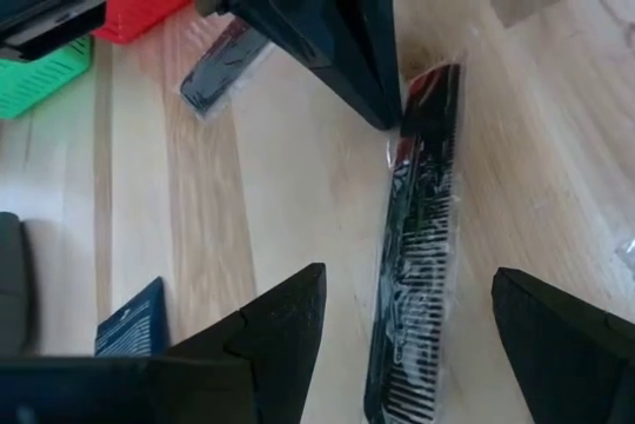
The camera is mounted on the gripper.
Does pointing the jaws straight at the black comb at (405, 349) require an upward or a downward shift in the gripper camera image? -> Shift down, then it points at the black comb at (405, 349).
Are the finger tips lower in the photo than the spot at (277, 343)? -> No.
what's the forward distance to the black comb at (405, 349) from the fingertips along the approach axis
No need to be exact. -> 9 mm forward.
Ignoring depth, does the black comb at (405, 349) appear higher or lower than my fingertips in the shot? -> In the shot, the black comb at (405, 349) appears lower than the fingertips.
